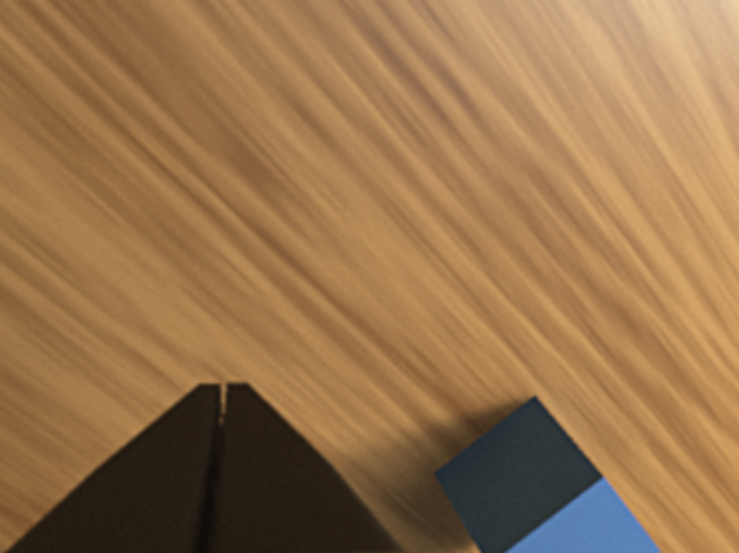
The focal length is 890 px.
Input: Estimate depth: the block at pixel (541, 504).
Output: Somewhere near 20.0 cm.
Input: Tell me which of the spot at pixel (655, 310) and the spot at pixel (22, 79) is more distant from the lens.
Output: That would be the spot at pixel (655, 310).
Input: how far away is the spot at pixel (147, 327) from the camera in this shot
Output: 18.1 cm or so.
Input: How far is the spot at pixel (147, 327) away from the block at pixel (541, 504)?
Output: 9.3 cm
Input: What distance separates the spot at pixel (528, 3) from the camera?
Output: Around 17.5 cm.
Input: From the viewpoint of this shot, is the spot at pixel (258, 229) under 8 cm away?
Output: nope
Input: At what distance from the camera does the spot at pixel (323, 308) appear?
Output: Around 19.2 cm.
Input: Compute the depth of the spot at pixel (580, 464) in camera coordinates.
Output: Approximately 20.1 cm.
